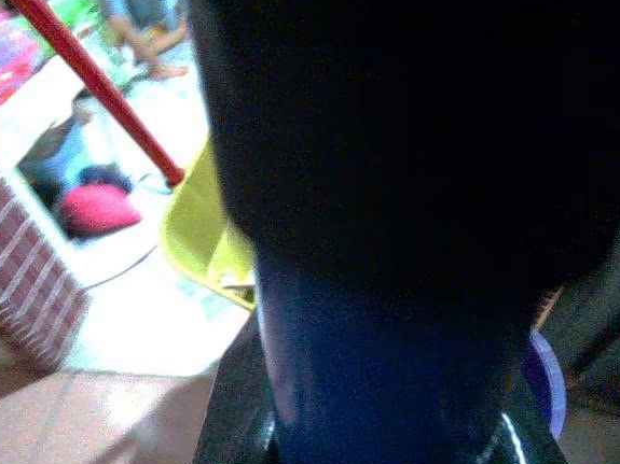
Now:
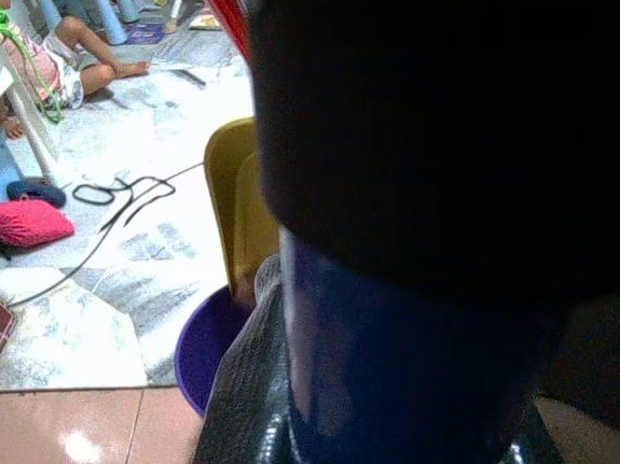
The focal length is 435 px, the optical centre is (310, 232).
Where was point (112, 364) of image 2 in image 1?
[180, 354]
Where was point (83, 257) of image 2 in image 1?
[149, 246]
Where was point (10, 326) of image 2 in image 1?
[82, 309]
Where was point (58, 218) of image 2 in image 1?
[126, 205]
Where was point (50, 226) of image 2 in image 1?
[118, 213]
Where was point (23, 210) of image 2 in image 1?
[94, 196]
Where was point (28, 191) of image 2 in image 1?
[99, 177]
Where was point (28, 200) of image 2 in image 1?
[99, 186]
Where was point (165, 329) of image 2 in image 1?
[231, 324]
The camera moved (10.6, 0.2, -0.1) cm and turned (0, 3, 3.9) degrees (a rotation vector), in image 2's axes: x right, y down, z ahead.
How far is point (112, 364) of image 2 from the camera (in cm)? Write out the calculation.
Match in image 1: (180, 354)
Lens distortion: small
Corrected for the turn = (180, 354) rotated by (0, -3, -3.9) degrees = (164, 366)
Disparity in x = 164 - 112 = 52 px
Pixels from centre = 164 - 310 = -146 px
Depth = (focal length × move right - pixels from centre × move ahead) / disparity = (435 × 10.6 - (-146) × (-0.1)) / 52 = (4611 - 14.6) / 52 = 4596.4 / 52 = 88.4 cm
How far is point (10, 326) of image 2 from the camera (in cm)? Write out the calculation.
Match in image 1: (82, 309)
Lens distortion: small
Corrected for the turn = (82, 309) rotated by (0, -3, -3.9) degrees = (58, 328)
Disparity in x = 58 - 10 = 48 px
Pixels from centre = 58 - 310 = -252 px
Depth = (focal length × move right - pixels from centre × move ahead) / disparity = (435 × 10.6 - (-252) × (-0.1)) / 48 = (4611 - 25.2) / 48 = 4585.8 / 48 = 95.5 cm
